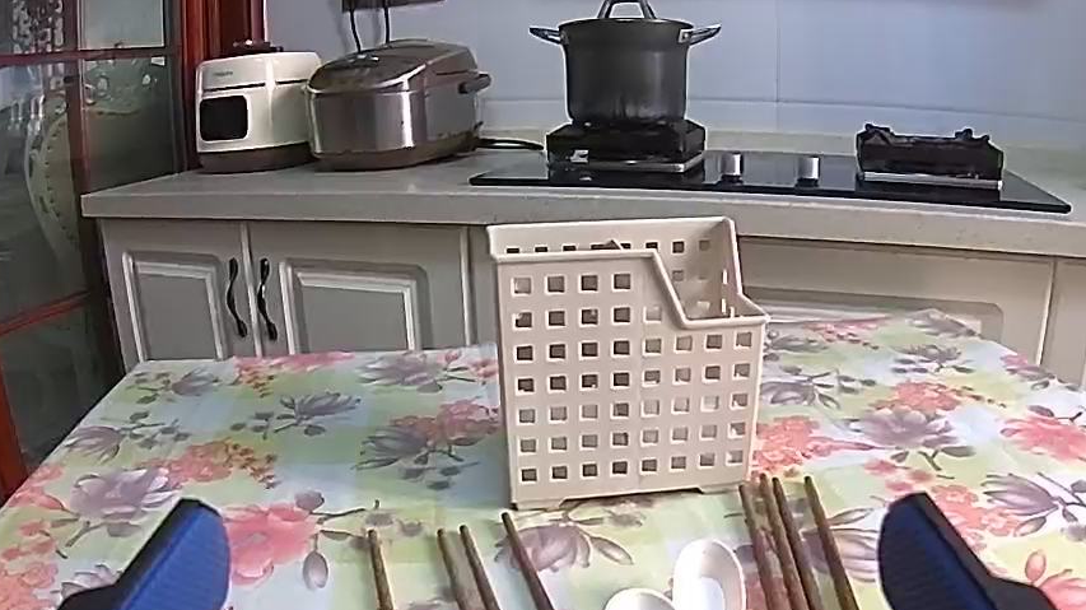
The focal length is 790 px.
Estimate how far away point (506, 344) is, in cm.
40.2
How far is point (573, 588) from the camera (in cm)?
36.1
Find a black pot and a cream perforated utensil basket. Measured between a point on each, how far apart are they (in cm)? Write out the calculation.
Black pot: at (625, 65), depth ≈ 111.7 cm
Cream perforated utensil basket: at (633, 335), depth ≈ 40.8 cm
Difference in the image plane ≈ 35.3 cm
Depth difference = 111.7 − 40.8 = 70.9 cm
Distance = √(difference in the image plane² + depth difference²) = √(35.3² + 70.9²) = 79.2 cm
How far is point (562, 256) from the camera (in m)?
0.393
